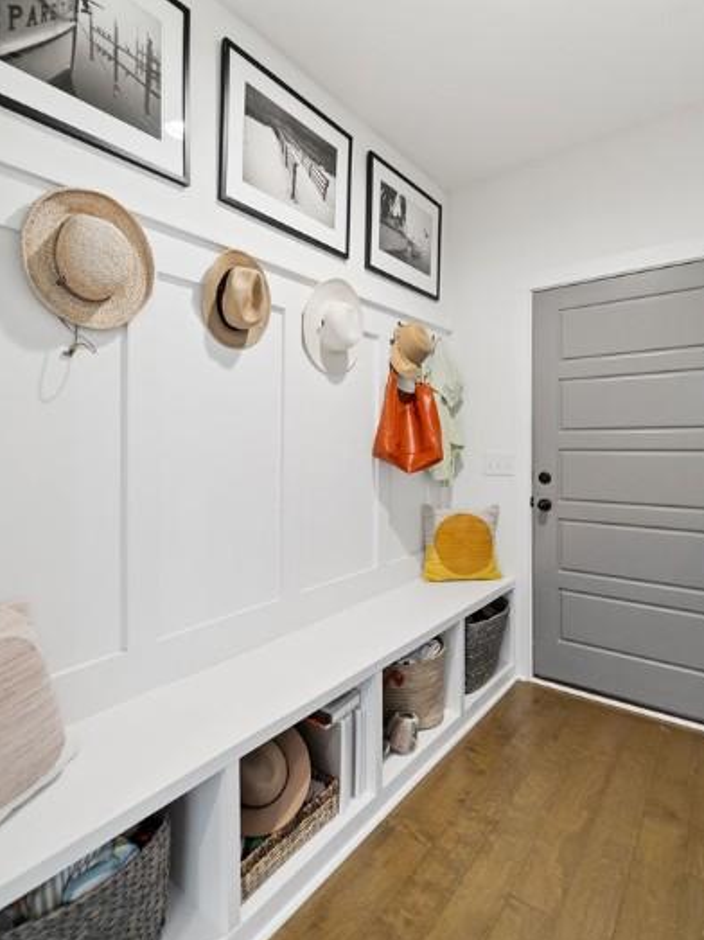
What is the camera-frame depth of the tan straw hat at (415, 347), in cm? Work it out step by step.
Opposite edges: (416, 323), (416, 380)
Physical size parallel to the image plane ≈ 26.2 cm
Apparent size = 380 - 323 = 57 px
Focal length ≈ 520 px
Distance from the camera = focal length · physical size / apparent size = 520 · 26.2 / 57 = 239.0 cm
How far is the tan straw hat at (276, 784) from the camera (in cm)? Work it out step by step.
Opposite edges: (278, 735), (278, 833)
Physical size parallel to the image plane ≈ 26.5 cm
Apparent size = 833 - 735 = 98 px
Distance from the camera = focal length · physical size / apparent size = 520 · 26.5 / 98 = 140.6 cm
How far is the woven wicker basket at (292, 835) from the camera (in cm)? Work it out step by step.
Opposite edges: (240, 876), (338, 783)
Physical size parallel to the image plane ≈ 36.6 cm
Apparent size = √((338 - 240)² + (876 - 783)²) = 135 px
Distance from the camera = focal length · physical size / apparent size = 520 · 36.6 / 135 = 141.0 cm
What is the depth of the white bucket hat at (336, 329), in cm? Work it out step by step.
Opposite edges: (333, 279), (333, 380)
Physical size parallel to the image plane ≈ 39.2 cm
Apparent size = 380 - 279 = 101 px
Distance from the camera = focal length · physical size / apparent size = 520 · 39.2 / 101 = 201.8 cm
